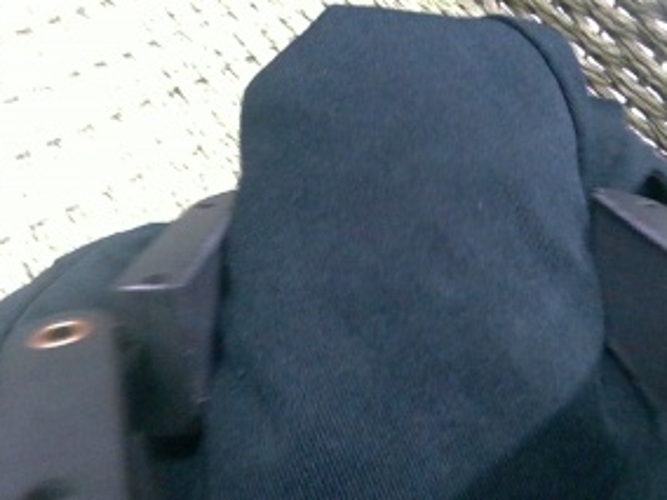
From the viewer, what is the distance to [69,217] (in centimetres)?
16.7

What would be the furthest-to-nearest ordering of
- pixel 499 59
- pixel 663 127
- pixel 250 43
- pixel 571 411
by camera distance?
pixel 250 43 → pixel 663 127 → pixel 499 59 → pixel 571 411

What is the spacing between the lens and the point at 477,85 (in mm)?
96

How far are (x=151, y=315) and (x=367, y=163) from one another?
0.142 feet

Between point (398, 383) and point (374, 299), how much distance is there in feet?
0.05

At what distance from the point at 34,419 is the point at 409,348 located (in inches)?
1.97

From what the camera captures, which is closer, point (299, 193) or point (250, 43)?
point (299, 193)

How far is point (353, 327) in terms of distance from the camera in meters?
0.08

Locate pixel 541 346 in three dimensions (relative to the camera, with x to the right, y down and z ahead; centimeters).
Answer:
(3.3, 1.5, 7.8)

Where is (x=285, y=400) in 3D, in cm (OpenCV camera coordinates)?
(-0.7, 2.3, 7.9)

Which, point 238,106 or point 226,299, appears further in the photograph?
point 238,106

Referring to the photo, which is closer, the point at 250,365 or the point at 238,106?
the point at 250,365

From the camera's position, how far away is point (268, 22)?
20.2 centimetres

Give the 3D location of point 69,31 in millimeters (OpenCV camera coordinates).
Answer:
(-96, -80, 197)

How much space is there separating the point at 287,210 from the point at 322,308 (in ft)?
0.06

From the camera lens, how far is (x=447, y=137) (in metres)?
0.09

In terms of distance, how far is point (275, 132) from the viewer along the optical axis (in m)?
0.10

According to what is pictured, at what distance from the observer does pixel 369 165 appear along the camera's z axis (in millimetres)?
90

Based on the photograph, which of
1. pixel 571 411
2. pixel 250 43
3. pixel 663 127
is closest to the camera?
pixel 571 411

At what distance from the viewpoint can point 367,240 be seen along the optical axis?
87 mm

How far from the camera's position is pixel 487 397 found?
0.08 meters

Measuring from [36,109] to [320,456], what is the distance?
166 millimetres

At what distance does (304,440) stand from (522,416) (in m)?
0.03
